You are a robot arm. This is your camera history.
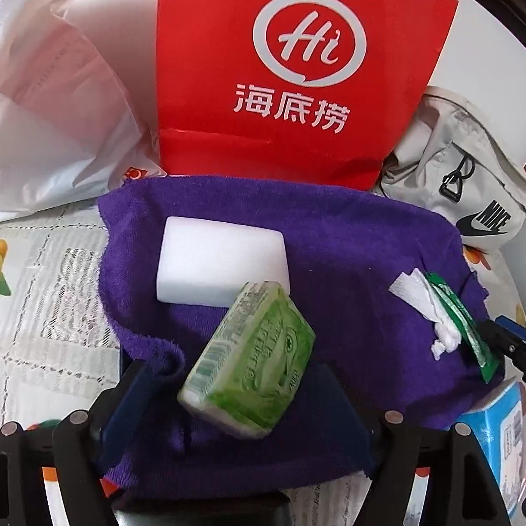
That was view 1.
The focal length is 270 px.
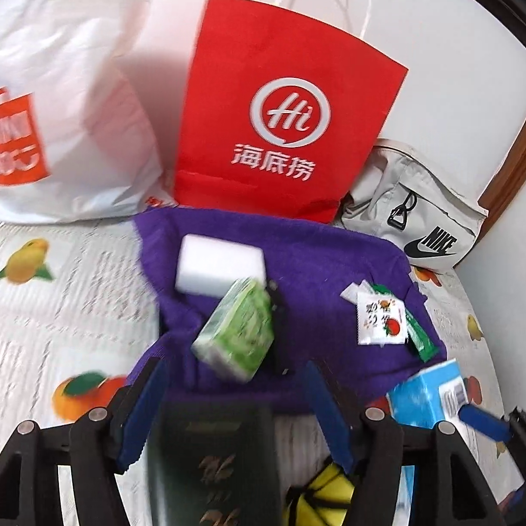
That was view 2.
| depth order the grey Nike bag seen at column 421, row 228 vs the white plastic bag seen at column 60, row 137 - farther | The grey Nike bag |
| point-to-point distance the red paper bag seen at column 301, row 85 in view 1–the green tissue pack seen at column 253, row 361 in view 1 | 0.201 metres |
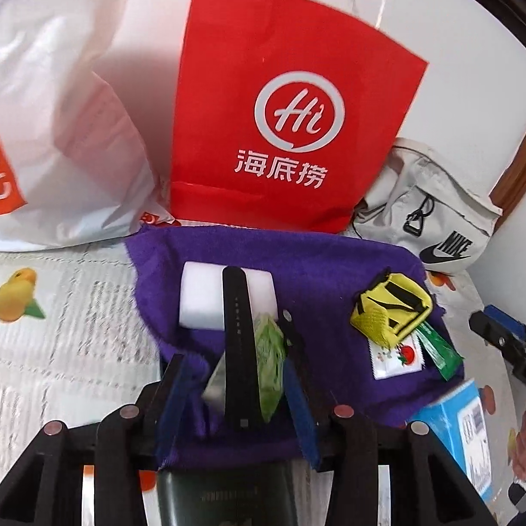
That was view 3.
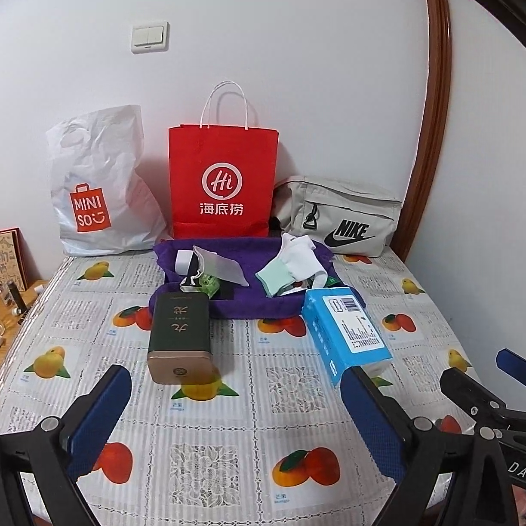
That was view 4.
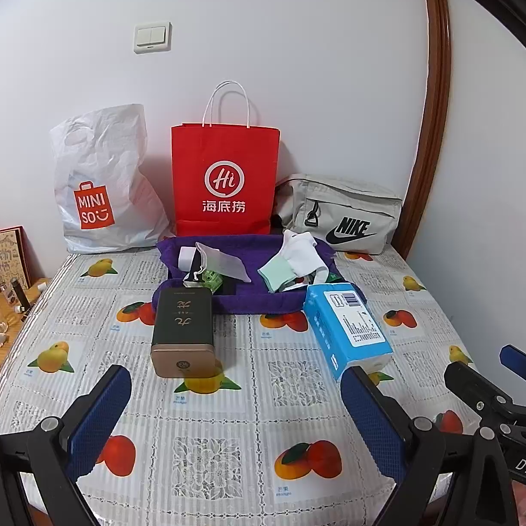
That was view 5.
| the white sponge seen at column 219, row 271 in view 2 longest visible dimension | 0.084 metres |
